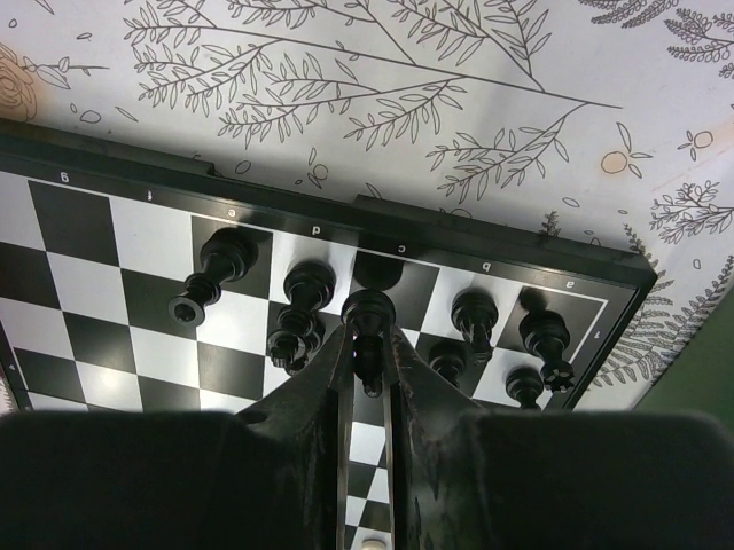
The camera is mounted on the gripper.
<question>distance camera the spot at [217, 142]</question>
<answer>Roughly 16.7 centimeters.</answer>
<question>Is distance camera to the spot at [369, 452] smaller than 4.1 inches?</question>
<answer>no</answer>
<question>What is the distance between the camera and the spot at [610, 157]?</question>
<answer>That's 15.4 centimeters.</answer>
